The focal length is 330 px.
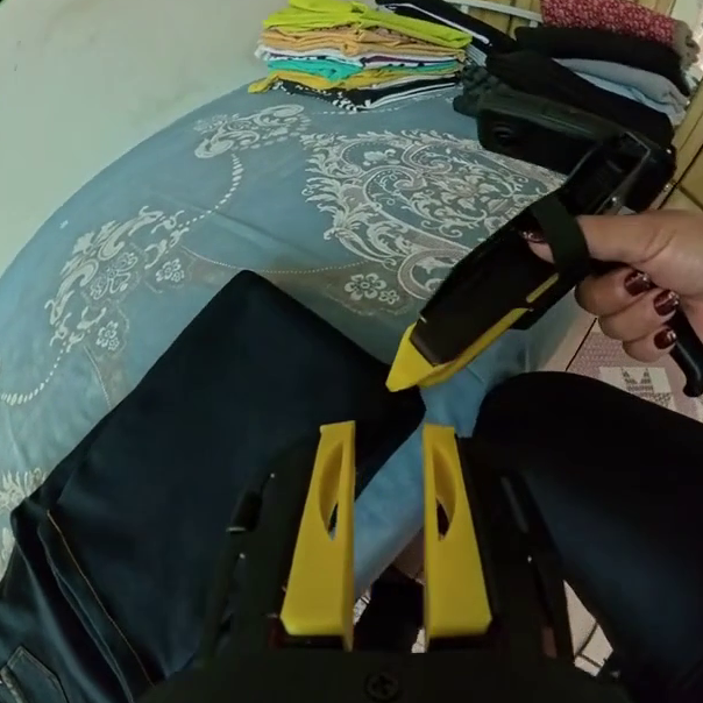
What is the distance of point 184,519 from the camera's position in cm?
28.4

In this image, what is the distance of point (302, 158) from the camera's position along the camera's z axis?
62.1cm

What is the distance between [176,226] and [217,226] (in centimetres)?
10.3

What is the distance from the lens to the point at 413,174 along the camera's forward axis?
0.558 meters

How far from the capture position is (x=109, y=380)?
42.0 cm

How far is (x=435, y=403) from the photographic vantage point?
339mm

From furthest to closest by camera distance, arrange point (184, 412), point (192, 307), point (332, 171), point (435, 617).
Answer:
point (332, 171)
point (192, 307)
point (184, 412)
point (435, 617)

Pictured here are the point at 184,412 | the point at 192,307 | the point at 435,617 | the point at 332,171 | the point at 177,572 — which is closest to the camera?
the point at 435,617

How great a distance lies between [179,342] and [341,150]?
1.619 ft

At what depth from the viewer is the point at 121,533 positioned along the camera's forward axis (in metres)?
0.284

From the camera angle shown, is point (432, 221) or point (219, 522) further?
point (432, 221)

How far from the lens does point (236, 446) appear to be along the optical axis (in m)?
0.311

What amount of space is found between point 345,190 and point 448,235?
0.656 ft

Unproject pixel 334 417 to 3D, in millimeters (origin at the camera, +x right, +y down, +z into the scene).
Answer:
(-16, 60, 301)

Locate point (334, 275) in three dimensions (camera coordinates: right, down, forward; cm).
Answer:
(-2.3, -10.4, 44.7)

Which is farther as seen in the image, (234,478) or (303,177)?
(303,177)

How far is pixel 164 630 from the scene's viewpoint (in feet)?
0.742

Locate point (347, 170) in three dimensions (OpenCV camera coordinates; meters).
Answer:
(-0.013, -0.339, 0.579)

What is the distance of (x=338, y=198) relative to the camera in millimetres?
536

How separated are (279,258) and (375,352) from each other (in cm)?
21.4

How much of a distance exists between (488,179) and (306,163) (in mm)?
337

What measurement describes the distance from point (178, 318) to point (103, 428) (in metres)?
0.185

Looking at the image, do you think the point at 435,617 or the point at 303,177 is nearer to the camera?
the point at 435,617
